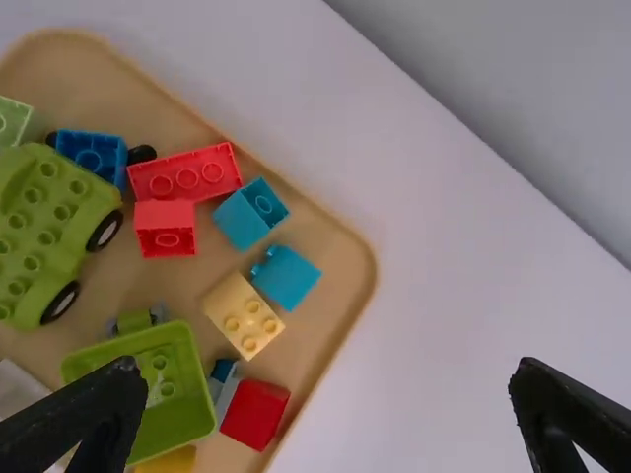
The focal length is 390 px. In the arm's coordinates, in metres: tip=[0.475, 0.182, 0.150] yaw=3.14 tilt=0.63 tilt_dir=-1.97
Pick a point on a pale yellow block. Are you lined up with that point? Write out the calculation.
Pale yellow block: pixel (245, 314)
Going straight down, the gripper lands at: (260, 323)
Offset right in the image ≈ -0.009 m
Offset up in the image ≈ 0.006 m
Image right, in the arm's axes = (cos(yaw), sin(yaw)) = (cos(3.14), sin(3.14)) = (-1.000, 0.002)
Image up, in the arm's axes = (-sin(yaw), cos(yaw)) = (-0.002, -1.000)
Move = offset right · image right + offset up · image up = -0.009 · (-1.000, 0.002) + 0.006 · (-0.002, -1.000) = (0.009, -0.006) m
Target = tip + move = (0.475, 0.182) + (0.009, -0.006) = (0.484, 0.176) m
Distance to move = √(0.009² + (-0.006)²) = 0.011 m
Lined up (within 0.02 m)? 0.011 < 0.02, so yes
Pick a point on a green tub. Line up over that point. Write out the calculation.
Green tub: pixel (182, 403)
Going straight down, the gripper lands at: (260, 323)
Offset right in the image ≈ -0.044 m
Offset up in the image ≈ -0.041 m
Image right, in the arm's axes = (cos(yaw), sin(yaw)) = (cos(3.14), sin(3.14)) = (-1.000, 0.002)
Image up, in the arm's axes = (-sin(yaw), cos(yaw)) = (-0.002, -1.000)
Move = offset right · image right + offset up · image up = -0.044 · (-1.000, 0.002) + (-0.041) · (-0.002, -1.000) = (0.044, 0.041) m
Target = tip + move = (0.475, 0.182) + (0.044, 0.041) = (0.519, 0.223) m
Distance to move = √(0.044² + 0.041²) = 0.060 m
Lined up already (within 0.02 m)? 0.060 ≥ 0.02, so no
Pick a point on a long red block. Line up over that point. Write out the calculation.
Long red block: pixel (186, 175)
Going straight down, the gripper lands at: (260, 323)
Offset right in the image ≈ -0.046 m
Offset up in the image ≈ 0.093 m
Image right, in the arm's axes = (cos(yaw), sin(yaw)) = (cos(3.14), sin(3.14)) = (-1.000, 0.002)
Image up, in the arm's axes = (-sin(yaw), cos(yaw)) = (-0.002, -1.000)
Move = offset right · image right + offset up · image up = -0.046 · (-1.000, 0.002) + 0.093 · (-0.002, -1.000) = (0.046, -0.093) m
Target = tip + move = (0.475, 0.182) + (0.046, -0.093) = (0.521, 0.089) m
Distance to move = √(0.046² + (-0.093)²) = 0.104 m
Lined up already (within 0.02 m)? 0.104 ≥ 0.02, so no
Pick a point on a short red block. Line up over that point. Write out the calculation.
Short red block: pixel (164, 226)
Going straight down, the gripper lands at: (260, 323)
Offset right in the image ≈ -0.056 m
Offset up in the image ≈ 0.057 m
Image right, in the arm's axes = (cos(yaw), sin(yaw)) = (cos(3.14), sin(3.14)) = (-1.000, 0.002)
Image up, in the arm's axes = (-sin(yaw), cos(yaw)) = (-0.002, -1.000)
Move = offset right · image right + offset up · image up = -0.056 · (-1.000, 0.002) + 0.057 · (-0.002, -1.000) = (0.056, -0.057) m
Target = tip + move = (0.475, 0.182) + (0.056, -0.057) = (0.531, 0.125) m
Distance to move = √(0.056² + (-0.057)²) = 0.080 m
Lined up already (within 0.02 m)? 0.080 ≥ 0.02, so no
